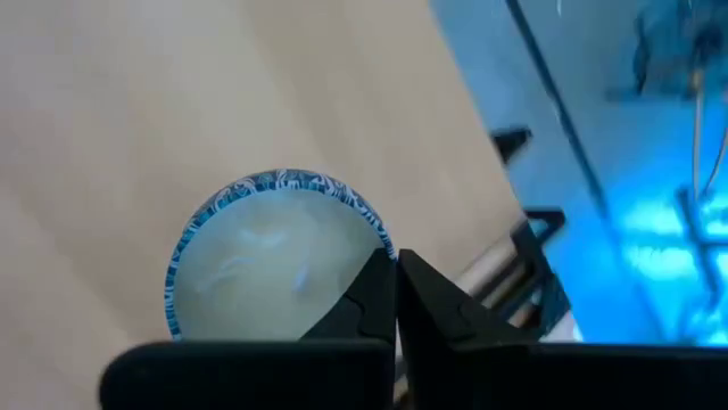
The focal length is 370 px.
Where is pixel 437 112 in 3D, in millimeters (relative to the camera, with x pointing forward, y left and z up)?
(425, -85, 106)

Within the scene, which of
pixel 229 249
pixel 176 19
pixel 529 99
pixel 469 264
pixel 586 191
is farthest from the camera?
pixel 586 191

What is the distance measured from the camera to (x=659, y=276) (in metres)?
1.93

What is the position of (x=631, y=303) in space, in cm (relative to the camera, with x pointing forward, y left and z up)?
(186.9, -137.0, -50.1)

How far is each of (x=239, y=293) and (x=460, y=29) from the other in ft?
4.97

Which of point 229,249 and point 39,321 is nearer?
point 229,249

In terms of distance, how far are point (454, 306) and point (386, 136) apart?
33.9 cm

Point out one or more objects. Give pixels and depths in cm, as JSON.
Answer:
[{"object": "holder", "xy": [279, 256], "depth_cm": 10.5}]

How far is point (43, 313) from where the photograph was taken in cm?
27.2

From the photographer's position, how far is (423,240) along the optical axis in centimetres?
41.7

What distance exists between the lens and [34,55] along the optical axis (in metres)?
0.27

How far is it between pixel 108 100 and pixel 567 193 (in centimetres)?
176.5

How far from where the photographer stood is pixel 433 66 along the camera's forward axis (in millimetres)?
422

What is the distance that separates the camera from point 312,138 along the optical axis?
0.36m

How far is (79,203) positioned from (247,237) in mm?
256

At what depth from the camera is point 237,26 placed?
1.084 feet

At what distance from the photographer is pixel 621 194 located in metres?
1.81

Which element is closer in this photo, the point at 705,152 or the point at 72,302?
the point at 72,302
